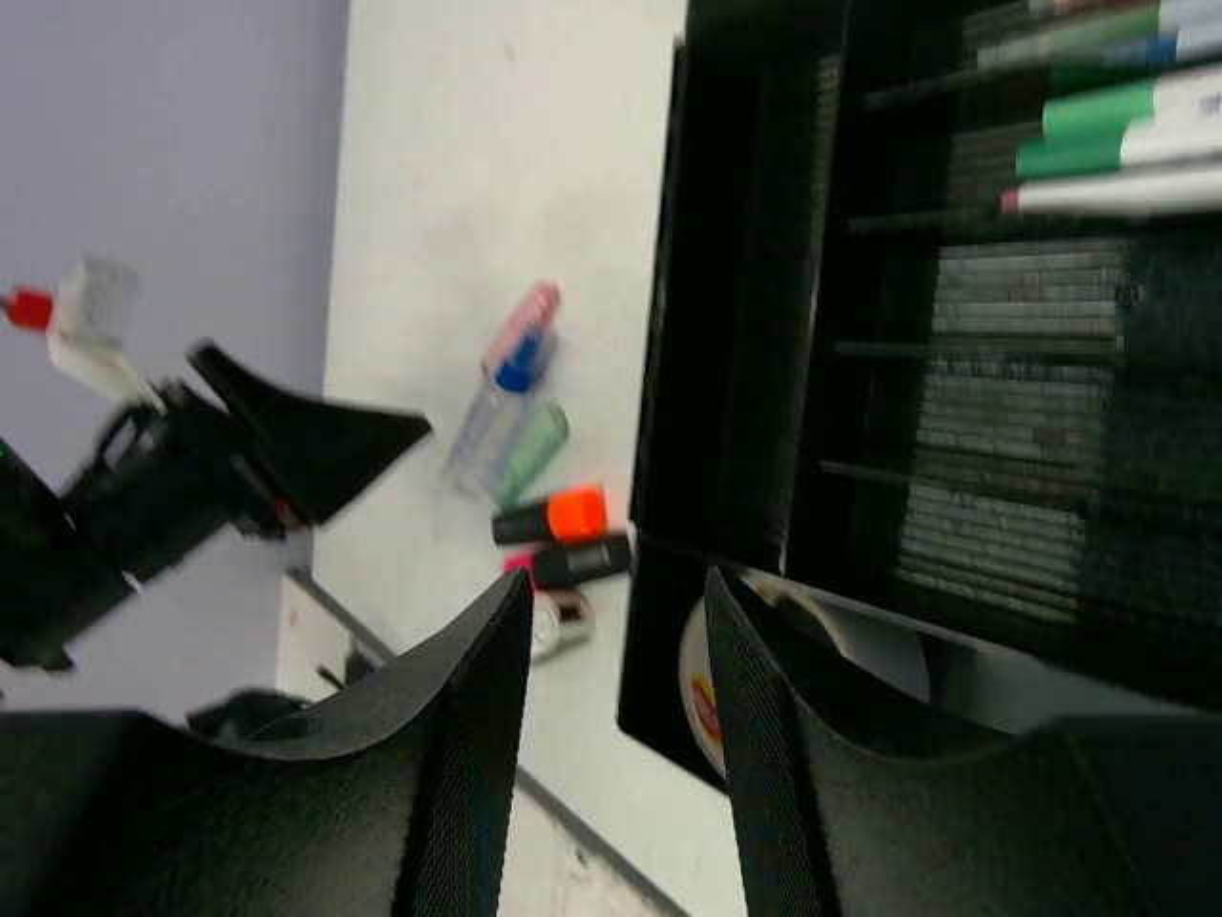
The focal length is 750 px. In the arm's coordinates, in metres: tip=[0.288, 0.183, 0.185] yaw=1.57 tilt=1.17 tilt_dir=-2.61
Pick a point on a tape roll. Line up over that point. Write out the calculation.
Tape roll: at (888, 650)
Going straight down, the gripper lands at: (999, 534)
Error right in the image ≈ -0.031 m
Error up in the image ≈ -0.042 m
Image right, in the arm's axes = (cos(yaw), sin(yaw)) = (cos(1.57), sin(1.57)) = (0.001, 1.000)
Image up, in the arm's axes = (-sin(yaw), cos(yaw)) = (-1.000, 0.001)
Move = error right * image right + error up * image up = -0.031 * (0.001, 1.000) + (-0.042) * (-1.000, 0.001) = (0.042, -0.031) m
New position = tip + move = (0.288, 0.183) + (0.042, -0.031) = (0.330, 0.152) m
Distance to move = sqrt(0.042^2 + (-0.031)^2) = 0.052 m
Lined up before moving (within 0.02 m)? 0.052 >= 0.02, so no
